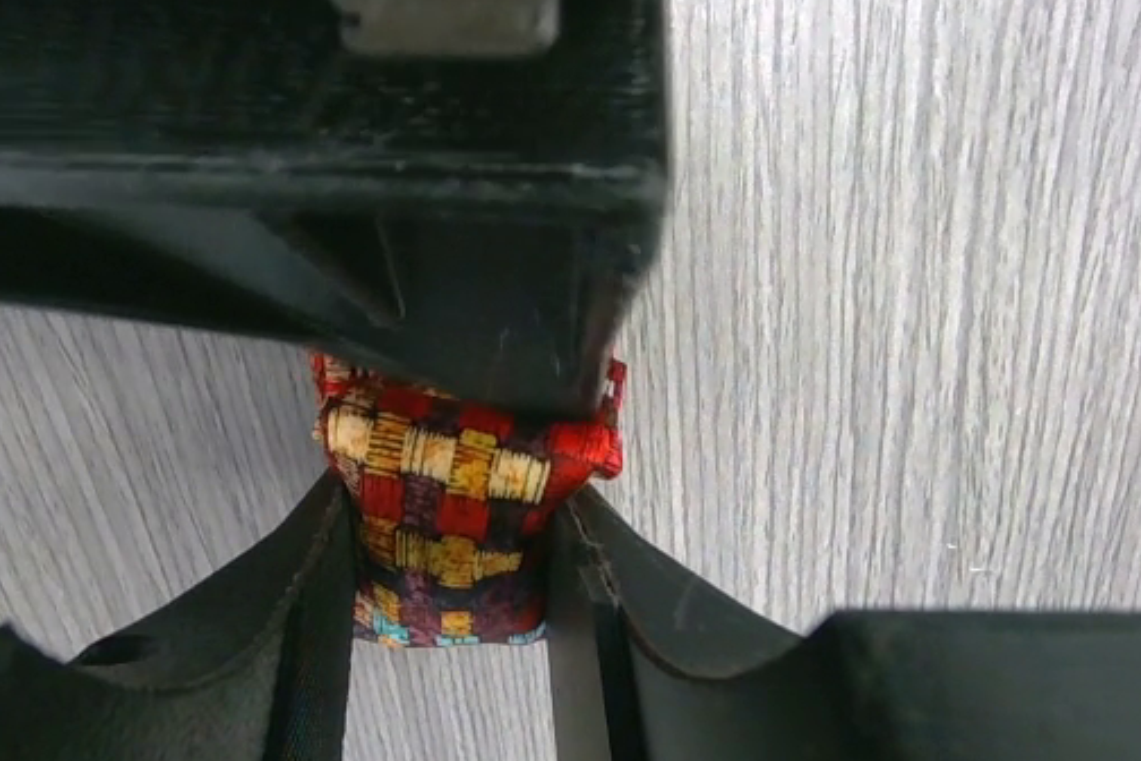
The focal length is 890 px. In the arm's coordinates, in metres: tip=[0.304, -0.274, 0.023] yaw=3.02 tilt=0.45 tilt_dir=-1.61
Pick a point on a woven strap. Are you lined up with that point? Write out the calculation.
Woven strap: pixel (456, 481)
Spot straight below the gripper: (459, 476)
Error right in the image ≈ 0.000 m
Error up in the image ≈ 0.014 m
Image right, in the arm's axes = (cos(yaw), sin(yaw)) = (cos(3.02), sin(3.02)) = (-0.993, 0.121)
Image up, in the arm's axes = (-sin(yaw), cos(yaw)) = (-0.121, -0.993)
Move = error right × image right + error up × image up = 0.000 × (-0.993, 0.121) + 0.014 × (-0.121, -0.993) = (-0.002, -0.014) m
Goal = tip + move = (0.304, -0.274) + (-0.002, -0.014) = (0.302, -0.288) m
Distance to move = √((-0.002)² + (-0.014)²) = 0.014 m
Lined up (within 0.02 m)? 0.014 < 0.02, so yes
